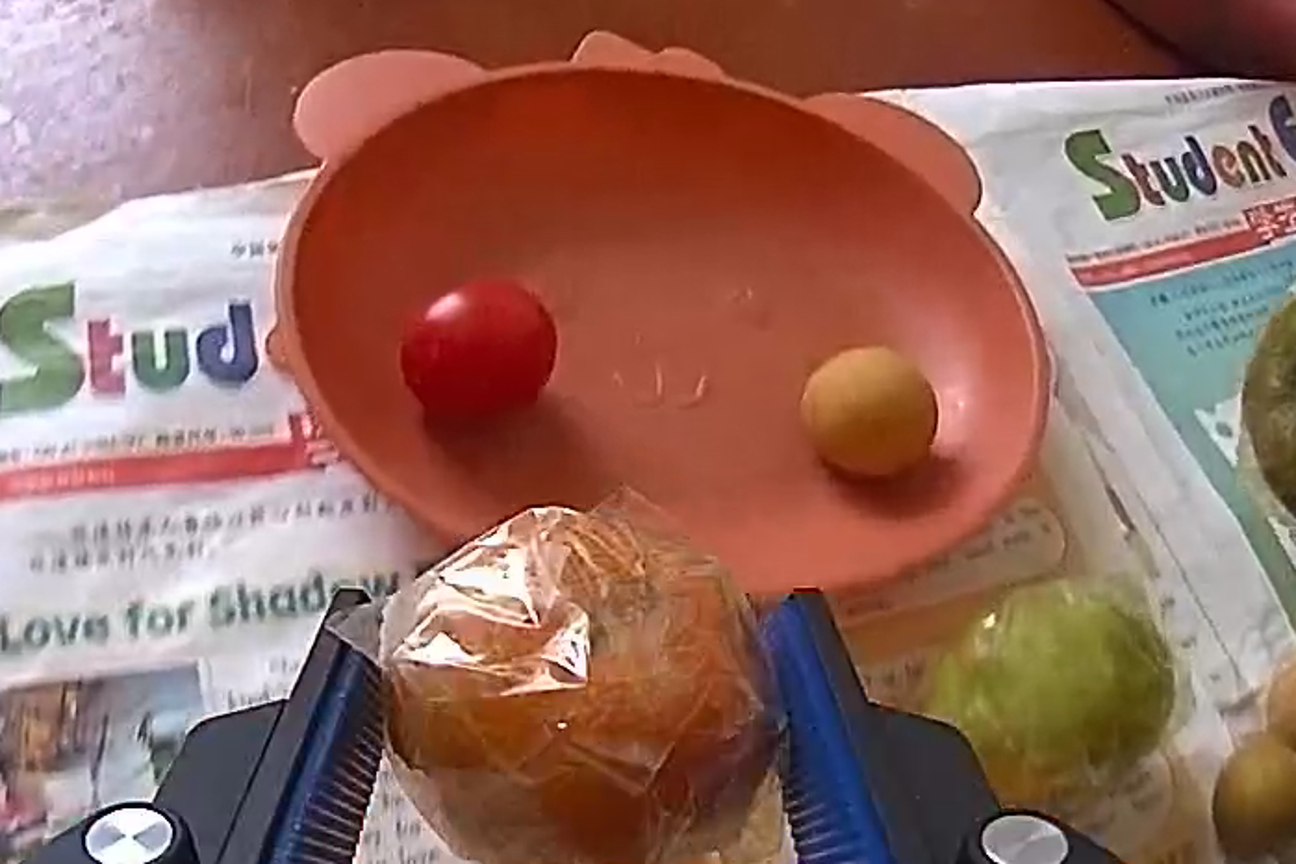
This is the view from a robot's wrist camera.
<question>In a mirror-image copy of this picture, where would the small yellow fruit at (870, 418) be relative to the red tomato at (481, 349): left or right?
(1) left
(2) right</question>
<answer>1</answer>
<question>Turned a quarter turn counterclockwise, would the red tomato at (481, 349) sit above the small yellow fruit at (870, 418) in the picture?
(1) yes
(2) no</question>
<answer>2</answer>
